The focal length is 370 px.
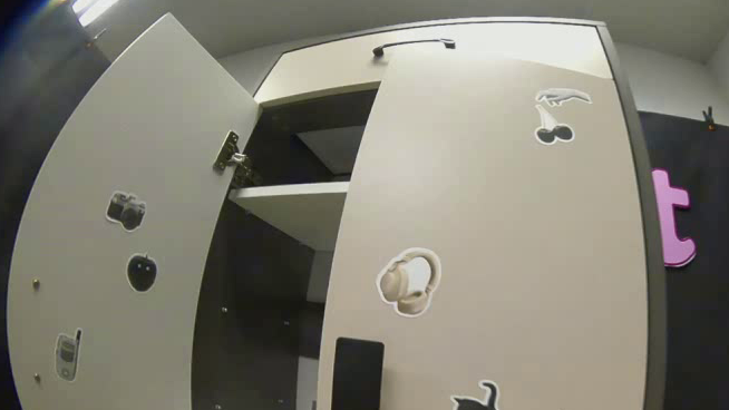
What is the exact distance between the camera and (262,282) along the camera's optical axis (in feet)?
1.890

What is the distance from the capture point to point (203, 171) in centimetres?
44.9

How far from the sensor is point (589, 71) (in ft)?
1.145

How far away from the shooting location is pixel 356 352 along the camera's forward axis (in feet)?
0.699

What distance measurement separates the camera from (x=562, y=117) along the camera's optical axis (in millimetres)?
308

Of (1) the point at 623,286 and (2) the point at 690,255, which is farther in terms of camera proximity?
(2) the point at 690,255

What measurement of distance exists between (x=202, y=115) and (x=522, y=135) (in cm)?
39.8

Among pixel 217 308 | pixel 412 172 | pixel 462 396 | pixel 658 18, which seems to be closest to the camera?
pixel 462 396

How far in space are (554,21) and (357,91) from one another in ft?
1.063

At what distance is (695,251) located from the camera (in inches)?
21.61

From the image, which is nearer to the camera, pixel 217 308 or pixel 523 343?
pixel 523 343

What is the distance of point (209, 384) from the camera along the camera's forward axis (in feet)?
1.394

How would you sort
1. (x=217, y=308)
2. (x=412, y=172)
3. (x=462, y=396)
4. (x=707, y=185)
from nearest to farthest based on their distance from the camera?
(x=462, y=396), (x=412, y=172), (x=217, y=308), (x=707, y=185)

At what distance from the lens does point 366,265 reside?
289 millimetres

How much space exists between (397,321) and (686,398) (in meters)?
0.727

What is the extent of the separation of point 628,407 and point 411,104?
0.379 m

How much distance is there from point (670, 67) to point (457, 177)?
6.427ft

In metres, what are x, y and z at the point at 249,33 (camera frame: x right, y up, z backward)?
(-0.822, 1.238, -1.976)

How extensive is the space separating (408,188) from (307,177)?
1.310ft

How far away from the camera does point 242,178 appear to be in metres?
0.523

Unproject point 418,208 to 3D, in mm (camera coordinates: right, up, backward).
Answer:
(45, -4, -299)

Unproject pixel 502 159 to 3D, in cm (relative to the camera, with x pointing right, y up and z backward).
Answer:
(12.0, 4.8, -30.0)

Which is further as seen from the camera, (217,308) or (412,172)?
(217,308)
